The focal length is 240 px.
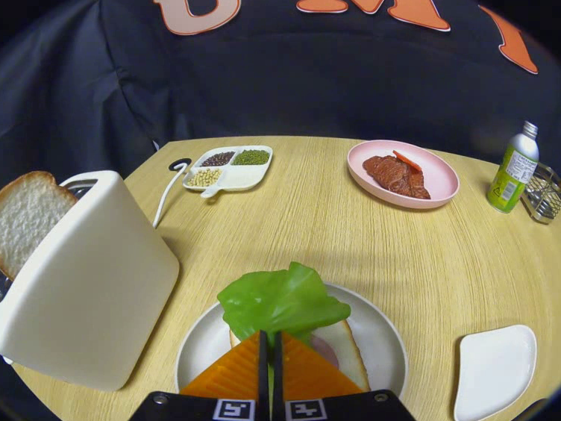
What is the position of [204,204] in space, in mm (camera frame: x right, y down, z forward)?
(-128, -13, 398)

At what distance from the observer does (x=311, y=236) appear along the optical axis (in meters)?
0.318

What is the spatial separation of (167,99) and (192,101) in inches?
4.90

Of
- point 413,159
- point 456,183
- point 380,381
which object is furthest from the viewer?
point 413,159

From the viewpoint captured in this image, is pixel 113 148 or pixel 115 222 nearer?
pixel 115 222

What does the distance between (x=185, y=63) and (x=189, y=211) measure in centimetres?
62.3

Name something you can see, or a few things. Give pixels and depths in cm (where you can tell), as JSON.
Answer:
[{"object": "small white tray", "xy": [496, 371]}, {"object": "wire holder", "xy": [547, 192]}, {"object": "round wooden table", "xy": [310, 219], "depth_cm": 34.3}, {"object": "leafy greens", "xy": [280, 301], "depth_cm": 14.2}, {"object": "round white plate", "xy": [384, 331], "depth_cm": 17.9}, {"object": "cream toaster", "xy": [87, 294], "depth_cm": 12.8}]

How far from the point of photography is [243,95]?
66.3 centimetres

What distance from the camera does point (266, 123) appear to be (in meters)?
0.717

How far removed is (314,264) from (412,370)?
0.179m

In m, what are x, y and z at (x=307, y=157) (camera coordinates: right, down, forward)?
(0.057, -0.126, 0.498)

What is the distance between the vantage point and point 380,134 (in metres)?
0.607

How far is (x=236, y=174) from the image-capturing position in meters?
0.438

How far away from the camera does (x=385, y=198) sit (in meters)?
0.347

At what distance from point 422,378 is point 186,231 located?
372 mm

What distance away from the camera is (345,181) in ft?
1.363

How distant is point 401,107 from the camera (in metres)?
0.525
